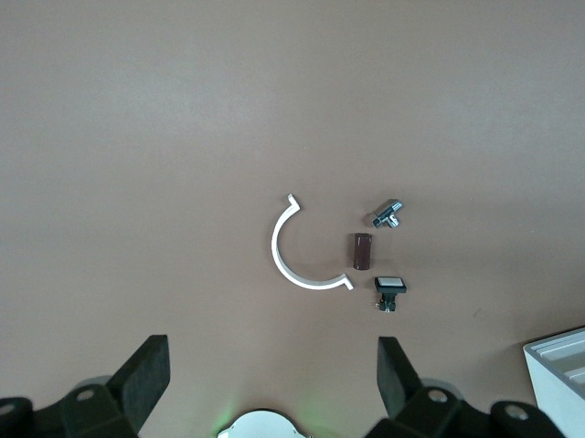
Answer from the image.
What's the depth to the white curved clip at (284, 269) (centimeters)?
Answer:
63.1
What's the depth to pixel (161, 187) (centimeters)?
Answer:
62.3
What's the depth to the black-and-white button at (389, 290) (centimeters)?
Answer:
61.8
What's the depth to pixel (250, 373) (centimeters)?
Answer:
69.9
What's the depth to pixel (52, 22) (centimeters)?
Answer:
56.9
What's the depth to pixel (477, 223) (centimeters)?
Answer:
62.2
